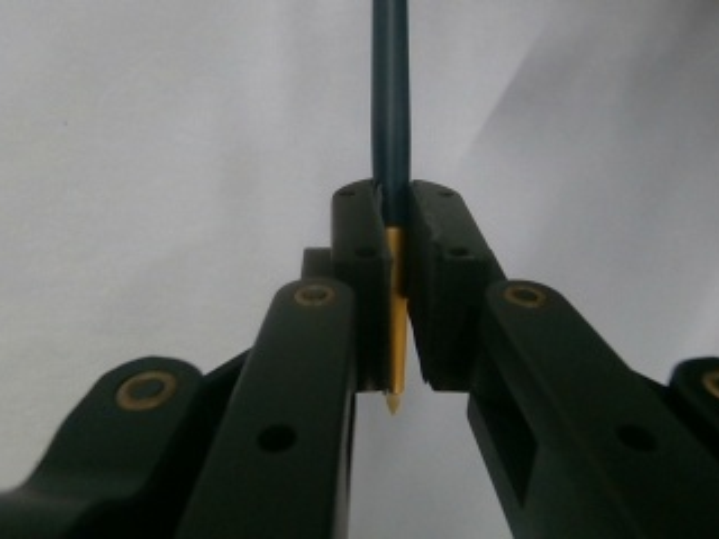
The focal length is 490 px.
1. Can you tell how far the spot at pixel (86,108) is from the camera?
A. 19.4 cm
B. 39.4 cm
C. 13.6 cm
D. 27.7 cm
C
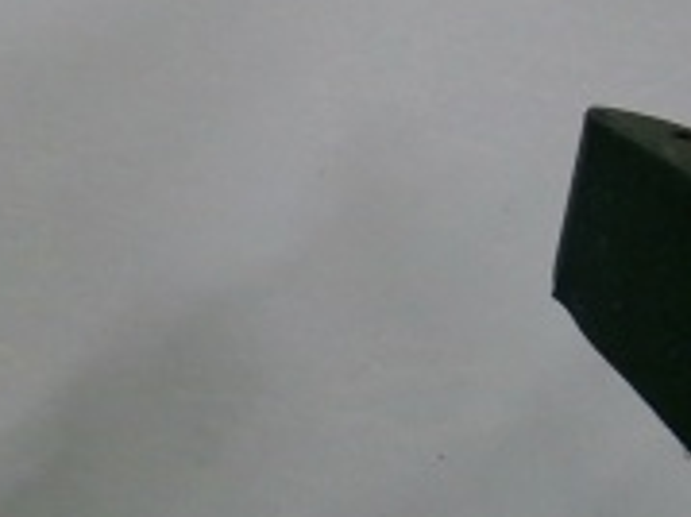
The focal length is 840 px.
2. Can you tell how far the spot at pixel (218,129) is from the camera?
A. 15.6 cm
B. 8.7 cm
A
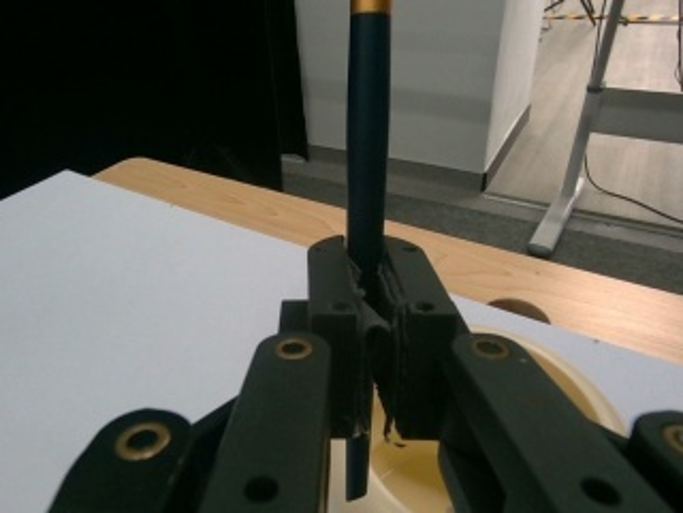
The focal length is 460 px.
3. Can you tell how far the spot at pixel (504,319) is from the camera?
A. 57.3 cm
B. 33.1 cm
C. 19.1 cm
B
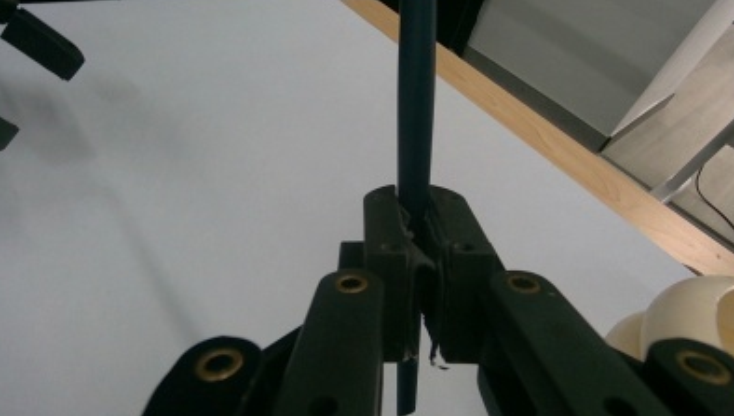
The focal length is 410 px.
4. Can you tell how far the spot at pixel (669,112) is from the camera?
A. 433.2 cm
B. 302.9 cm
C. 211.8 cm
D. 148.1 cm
C
